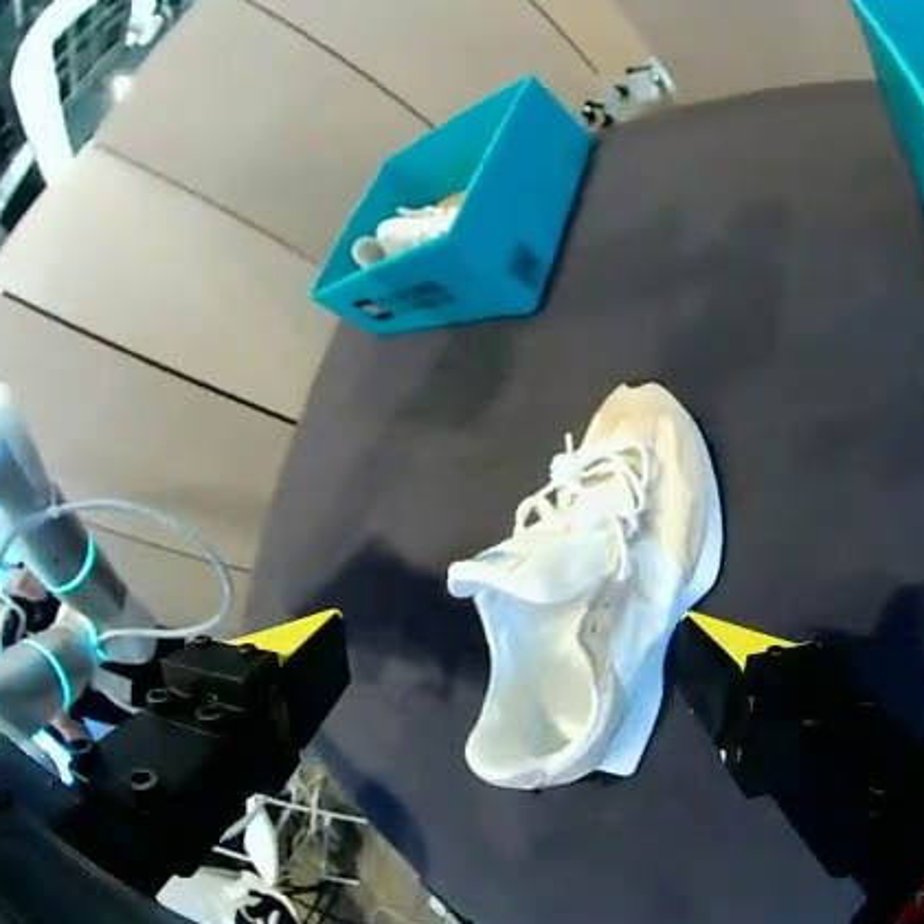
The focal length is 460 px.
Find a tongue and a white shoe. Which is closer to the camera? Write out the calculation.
Tongue: at (538, 565), depth ≈ 20.9 cm
White shoe: at (611, 549), depth ≈ 24.0 cm
Compare the depths: 20.9 < 24.0
Answer: tongue
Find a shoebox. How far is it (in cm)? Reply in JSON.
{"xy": [514, 152], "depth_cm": 43.7}
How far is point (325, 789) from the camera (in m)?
1.599
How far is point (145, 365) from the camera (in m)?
1.140
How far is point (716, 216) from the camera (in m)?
0.375
